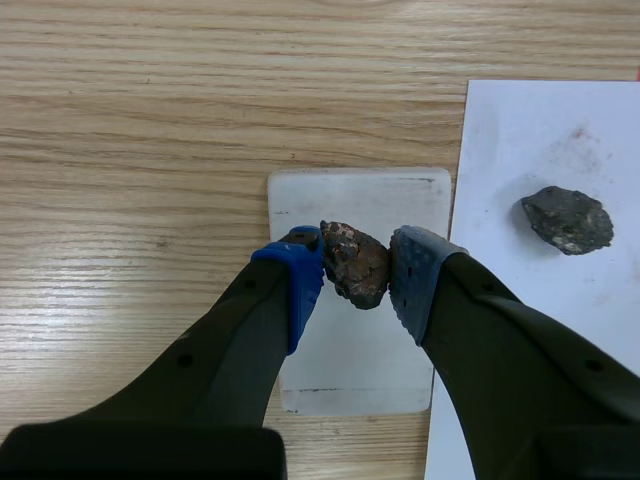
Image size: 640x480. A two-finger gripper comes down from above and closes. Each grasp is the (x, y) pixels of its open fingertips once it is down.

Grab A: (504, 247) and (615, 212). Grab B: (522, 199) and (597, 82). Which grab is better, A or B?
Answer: A

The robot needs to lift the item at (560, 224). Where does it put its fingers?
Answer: [[524, 265], [592, 161]]

